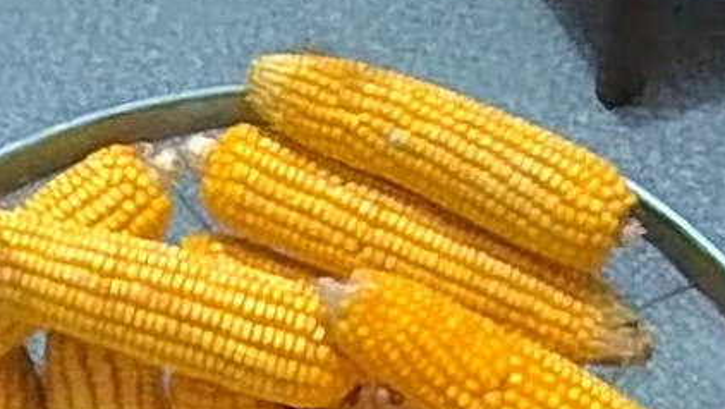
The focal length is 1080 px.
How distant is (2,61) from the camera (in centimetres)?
119.3

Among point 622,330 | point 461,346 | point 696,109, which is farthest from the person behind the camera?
point 696,109

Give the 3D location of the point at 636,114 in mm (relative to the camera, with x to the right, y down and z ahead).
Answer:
(275, -91, 1083)

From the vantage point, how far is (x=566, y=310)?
50.3 cm

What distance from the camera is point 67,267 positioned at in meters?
0.47

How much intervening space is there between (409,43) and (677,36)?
0.28m

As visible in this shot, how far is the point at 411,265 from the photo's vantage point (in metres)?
0.51

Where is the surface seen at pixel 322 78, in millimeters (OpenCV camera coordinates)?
(-19, -61, 519)

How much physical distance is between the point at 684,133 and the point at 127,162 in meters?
0.69

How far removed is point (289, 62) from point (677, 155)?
0.63m

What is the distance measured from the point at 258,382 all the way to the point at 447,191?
123 millimetres

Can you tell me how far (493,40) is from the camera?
116.2cm

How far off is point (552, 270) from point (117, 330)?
0.662ft

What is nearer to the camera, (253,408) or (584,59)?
(253,408)

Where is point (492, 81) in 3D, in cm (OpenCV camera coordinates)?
(13.5, -12.7, 111.9)

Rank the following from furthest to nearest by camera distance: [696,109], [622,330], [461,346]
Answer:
[696,109], [622,330], [461,346]

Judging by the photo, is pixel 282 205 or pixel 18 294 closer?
pixel 18 294

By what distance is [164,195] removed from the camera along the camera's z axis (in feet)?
1.78

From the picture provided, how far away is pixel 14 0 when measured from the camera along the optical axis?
1.26m

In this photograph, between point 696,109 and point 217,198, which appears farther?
point 696,109

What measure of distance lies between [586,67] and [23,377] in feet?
2.48

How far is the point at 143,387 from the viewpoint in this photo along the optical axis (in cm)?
52.7

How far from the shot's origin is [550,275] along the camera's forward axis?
50.9cm
